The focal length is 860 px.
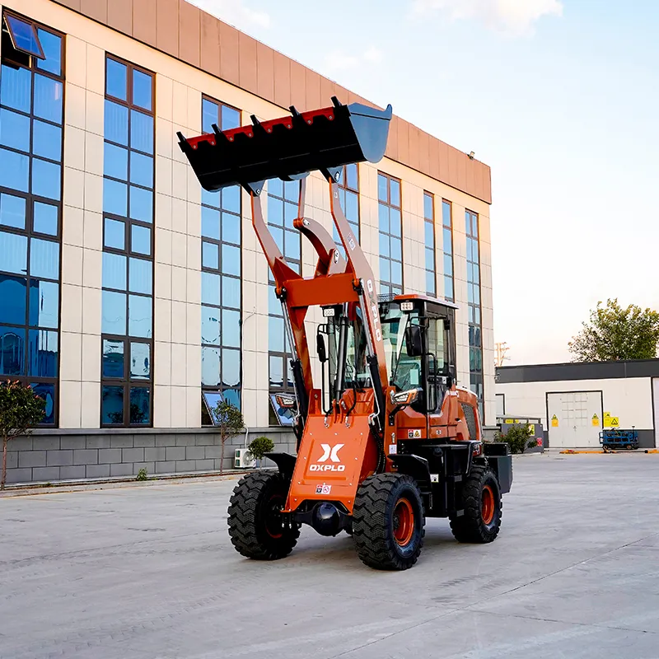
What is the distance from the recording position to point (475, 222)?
47.4 meters

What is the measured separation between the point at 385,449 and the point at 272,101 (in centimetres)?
2583

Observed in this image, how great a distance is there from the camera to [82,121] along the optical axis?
85.1ft

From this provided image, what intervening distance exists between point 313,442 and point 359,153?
3.27 m

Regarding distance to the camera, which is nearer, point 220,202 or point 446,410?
point 446,410

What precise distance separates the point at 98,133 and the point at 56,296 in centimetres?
537

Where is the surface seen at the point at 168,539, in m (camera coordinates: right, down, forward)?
(-2.29, 2.98, 12.25)

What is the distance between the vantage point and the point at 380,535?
8.65m

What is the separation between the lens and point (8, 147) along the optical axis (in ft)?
78.8

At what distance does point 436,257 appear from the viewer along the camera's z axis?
143 ft

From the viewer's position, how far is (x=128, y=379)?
26.7m

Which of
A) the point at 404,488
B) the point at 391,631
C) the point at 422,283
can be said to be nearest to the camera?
the point at 391,631

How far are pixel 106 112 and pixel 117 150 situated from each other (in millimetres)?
1196

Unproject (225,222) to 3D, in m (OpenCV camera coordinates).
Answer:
(-3.76, -3.84, 31.03)

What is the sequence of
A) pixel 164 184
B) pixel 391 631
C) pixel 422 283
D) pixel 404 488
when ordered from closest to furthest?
pixel 391 631, pixel 404 488, pixel 164 184, pixel 422 283

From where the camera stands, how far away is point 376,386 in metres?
9.73

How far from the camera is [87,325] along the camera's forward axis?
83.6 ft

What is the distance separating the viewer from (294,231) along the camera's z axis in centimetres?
3444

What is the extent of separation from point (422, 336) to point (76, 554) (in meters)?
5.15

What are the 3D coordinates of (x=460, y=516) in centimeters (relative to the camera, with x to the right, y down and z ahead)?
(164, 234, 1079)

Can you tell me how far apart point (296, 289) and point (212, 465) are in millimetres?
20171

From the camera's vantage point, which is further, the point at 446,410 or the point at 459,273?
the point at 459,273

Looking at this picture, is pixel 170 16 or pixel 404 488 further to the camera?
pixel 170 16
